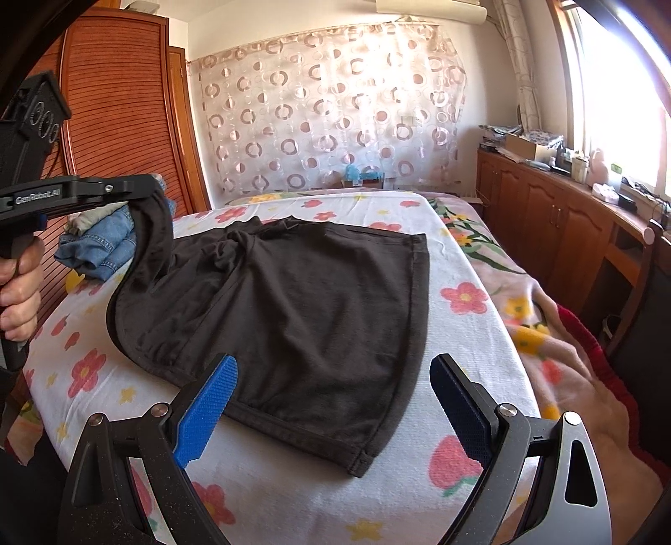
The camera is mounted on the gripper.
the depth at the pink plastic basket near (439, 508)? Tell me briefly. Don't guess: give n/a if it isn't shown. n/a
Is a sheer curtain in the frame? Yes
Now find how far the spot at (111, 214) is from the spot at (177, 130). Tell me briefly. Approximately 111.4 cm.
Let me know the depth of the spot at (567, 289). Tell me briefly. 89.8 cm from the camera.
At which pixel can you see a bed, and how far away, in cm? Don't guess: give n/a if it isn't shown. (302, 494), 10.2 cm
